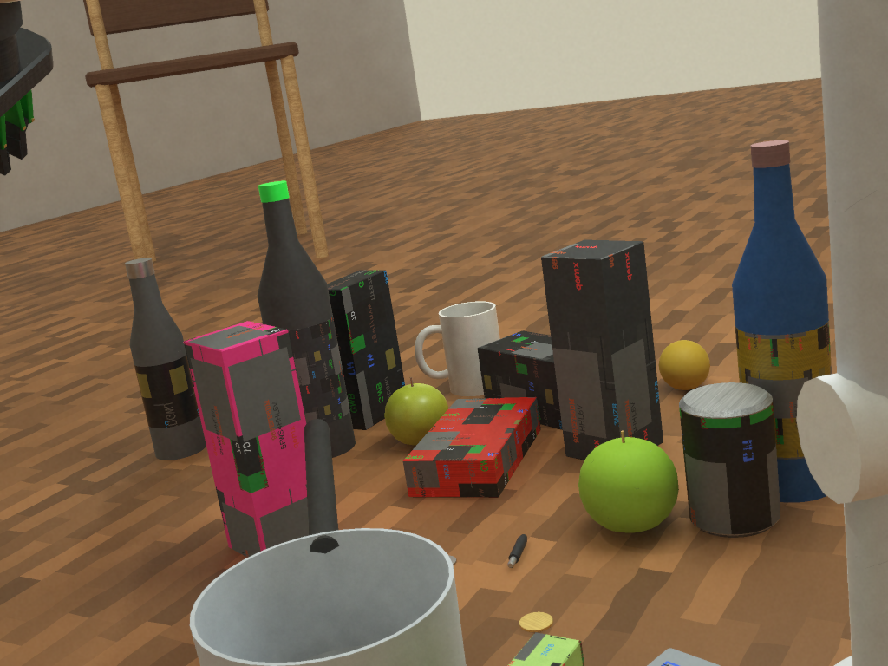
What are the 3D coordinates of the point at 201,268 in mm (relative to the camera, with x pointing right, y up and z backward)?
(-554, 148, -2446)

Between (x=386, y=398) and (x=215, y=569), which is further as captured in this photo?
(x=386, y=398)

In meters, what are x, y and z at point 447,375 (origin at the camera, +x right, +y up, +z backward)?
(0.005, -0.053, -1.322)

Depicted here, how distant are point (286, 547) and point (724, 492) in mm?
350

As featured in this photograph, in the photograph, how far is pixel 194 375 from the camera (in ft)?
3.085

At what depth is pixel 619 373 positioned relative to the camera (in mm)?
1014

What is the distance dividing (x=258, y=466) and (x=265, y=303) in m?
0.260

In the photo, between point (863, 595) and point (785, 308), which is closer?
point (863, 595)

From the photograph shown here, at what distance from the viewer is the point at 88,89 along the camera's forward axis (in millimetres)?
4057

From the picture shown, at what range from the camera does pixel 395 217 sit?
275.4 cm

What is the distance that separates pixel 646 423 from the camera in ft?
3.457

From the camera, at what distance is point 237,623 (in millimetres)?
737

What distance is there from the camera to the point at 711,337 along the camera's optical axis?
138.9 centimetres

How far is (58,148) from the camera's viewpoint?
3943 mm

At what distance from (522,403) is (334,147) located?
162.07 inches

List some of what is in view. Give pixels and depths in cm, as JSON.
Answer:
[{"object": "box", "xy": [366, 343], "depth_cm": 123.8}]

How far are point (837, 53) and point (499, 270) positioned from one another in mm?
1470

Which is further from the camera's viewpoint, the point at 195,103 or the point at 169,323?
the point at 195,103
